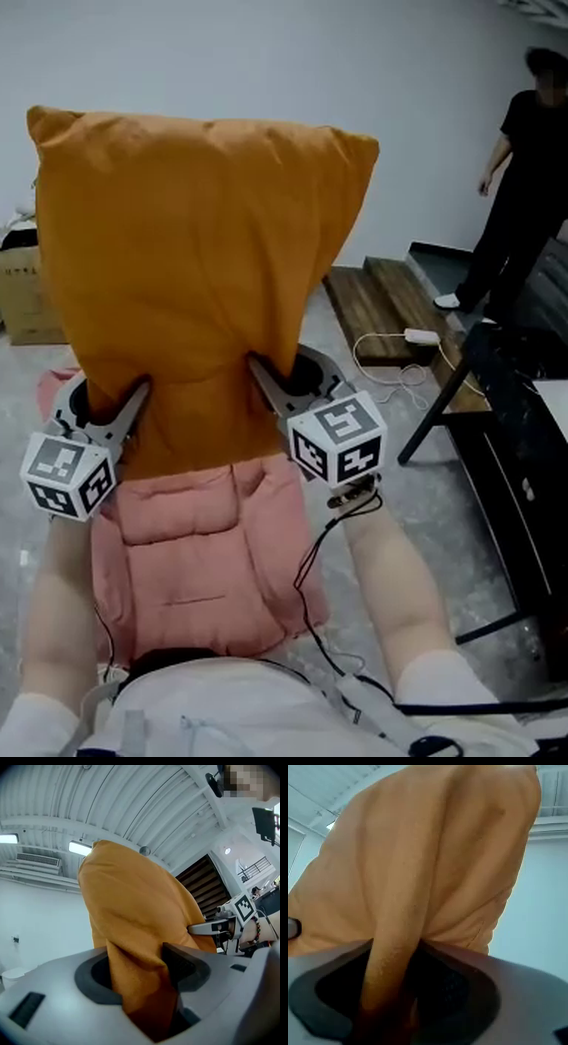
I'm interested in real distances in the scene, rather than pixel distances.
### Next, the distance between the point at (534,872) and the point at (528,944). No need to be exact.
3 ft.

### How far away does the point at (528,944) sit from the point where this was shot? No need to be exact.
6 ft.

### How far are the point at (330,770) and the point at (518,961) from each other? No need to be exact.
12 ft.

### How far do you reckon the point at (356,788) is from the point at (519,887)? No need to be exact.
9 ft.

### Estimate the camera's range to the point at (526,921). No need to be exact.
6 ft.

